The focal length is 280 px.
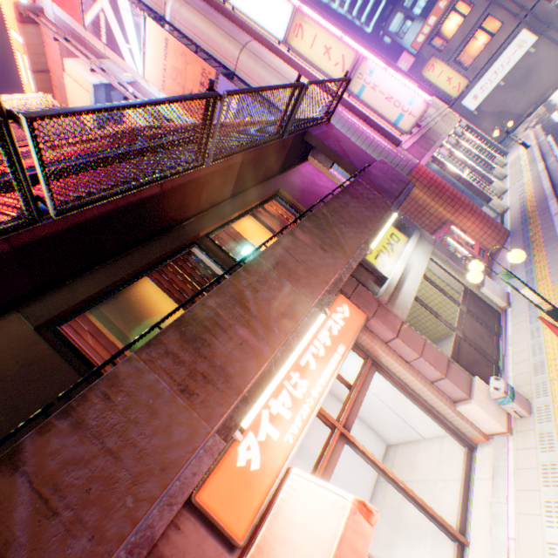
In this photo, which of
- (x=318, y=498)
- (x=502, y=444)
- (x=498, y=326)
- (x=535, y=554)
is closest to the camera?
(x=318, y=498)

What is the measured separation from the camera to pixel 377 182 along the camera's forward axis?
6.95 meters

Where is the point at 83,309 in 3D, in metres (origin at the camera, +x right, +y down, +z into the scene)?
(-2.86, 0.45, 4.07)

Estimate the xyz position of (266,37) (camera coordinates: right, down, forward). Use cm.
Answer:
(-59, -1133, 1306)

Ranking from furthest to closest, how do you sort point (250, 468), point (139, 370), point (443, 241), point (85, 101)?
point (85, 101) → point (443, 241) → point (250, 468) → point (139, 370)

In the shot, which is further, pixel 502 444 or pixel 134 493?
pixel 502 444

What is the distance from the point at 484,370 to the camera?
6211mm

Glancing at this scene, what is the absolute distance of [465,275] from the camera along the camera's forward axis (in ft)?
26.4

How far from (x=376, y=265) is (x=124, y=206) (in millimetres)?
5215

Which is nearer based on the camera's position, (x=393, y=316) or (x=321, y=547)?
(x=321, y=547)

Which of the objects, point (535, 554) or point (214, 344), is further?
point (535, 554)

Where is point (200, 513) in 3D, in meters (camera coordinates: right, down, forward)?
(-0.86, 2.55, 3.03)

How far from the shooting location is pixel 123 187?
367 centimetres

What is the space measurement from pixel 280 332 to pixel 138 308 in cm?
291

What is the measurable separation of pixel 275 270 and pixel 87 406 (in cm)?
255

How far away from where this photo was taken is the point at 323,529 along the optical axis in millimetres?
2910

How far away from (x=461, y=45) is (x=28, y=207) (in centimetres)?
3679

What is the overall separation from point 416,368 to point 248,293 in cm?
411

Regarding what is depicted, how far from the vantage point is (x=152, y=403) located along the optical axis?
2.49 metres

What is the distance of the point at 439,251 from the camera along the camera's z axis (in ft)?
26.7

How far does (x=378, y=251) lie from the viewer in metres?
6.91

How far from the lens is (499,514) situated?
4.34m

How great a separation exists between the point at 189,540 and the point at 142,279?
3.93m
